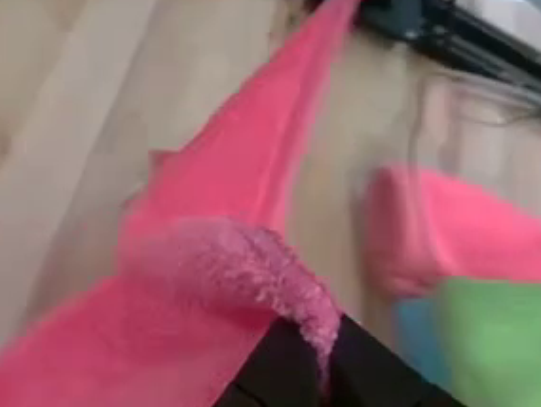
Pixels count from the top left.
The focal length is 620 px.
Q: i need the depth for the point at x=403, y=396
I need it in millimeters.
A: It's 72 mm away.
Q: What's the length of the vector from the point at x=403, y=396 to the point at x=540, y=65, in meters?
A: Approximately 0.675 m.
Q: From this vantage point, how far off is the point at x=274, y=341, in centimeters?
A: It's 8.9 cm away.
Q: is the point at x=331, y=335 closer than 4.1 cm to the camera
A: no
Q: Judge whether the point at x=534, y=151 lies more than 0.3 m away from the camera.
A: yes
